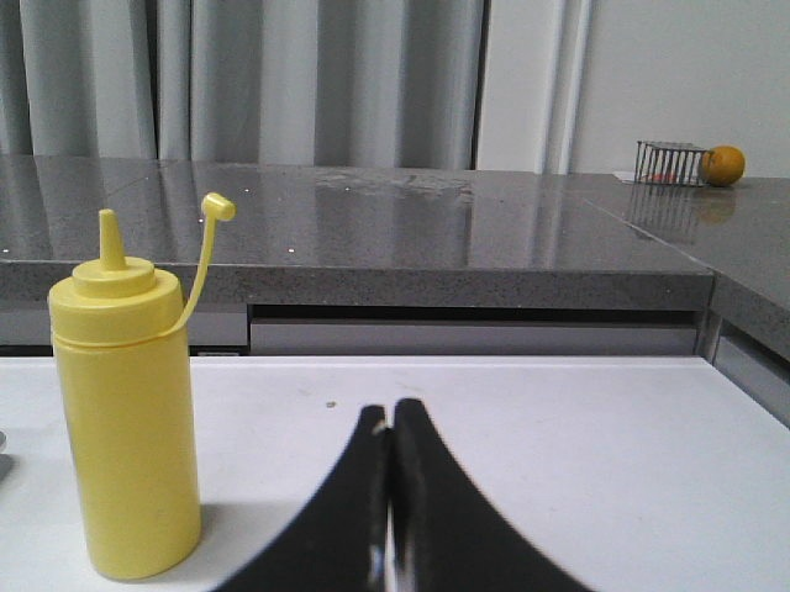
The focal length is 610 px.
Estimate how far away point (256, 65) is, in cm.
111.7
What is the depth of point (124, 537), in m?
0.322
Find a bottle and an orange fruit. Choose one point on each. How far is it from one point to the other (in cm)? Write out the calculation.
Bottle: pixel (124, 419), depth: about 30.0 cm
Orange fruit: pixel (723, 164), depth: about 103.9 cm
Difference across the image: about 74.3 cm
Depth difference = 103.9 - 30.0 = 73.9 cm
Distance = sqrt(difference across the image^2 + depth difference^2) = sqrt(74.3^2 + 73.9^2) = 104.8 cm
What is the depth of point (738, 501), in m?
0.417
